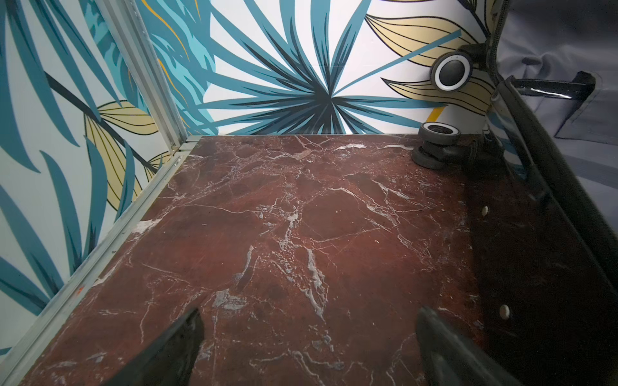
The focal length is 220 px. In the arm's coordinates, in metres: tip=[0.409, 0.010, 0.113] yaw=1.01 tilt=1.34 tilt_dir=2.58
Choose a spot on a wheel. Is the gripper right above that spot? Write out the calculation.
Wheel: at (451, 67)
Spot straight below the gripper: (307, 376)
Offset right in the picture ≈ 0.222 m
Offset up in the picture ≈ 0.331 m
Picture right, in the arm's axes = (cos(yaw), sin(yaw)) = (cos(1.01), sin(1.01)) = (0.532, 0.847)
Picture up, in the arm's axes = (-sin(yaw), cos(yaw)) = (-0.847, 0.532)
Move = offset right × picture right + offset up × picture up = 0.222 × (0.532, 0.847) + 0.331 × (-0.847, 0.532) = (-0.162, 0.364) m
Goal = tip + move = (0.409, 0.010) + (-0.162, 0.364) = (0.247, 0.374) m
Length of the move = √((-0.162)² + 0.364²) = 0.398 m
Lined up (within 0.02 m)? 0.398 ≥ 0.02, so no
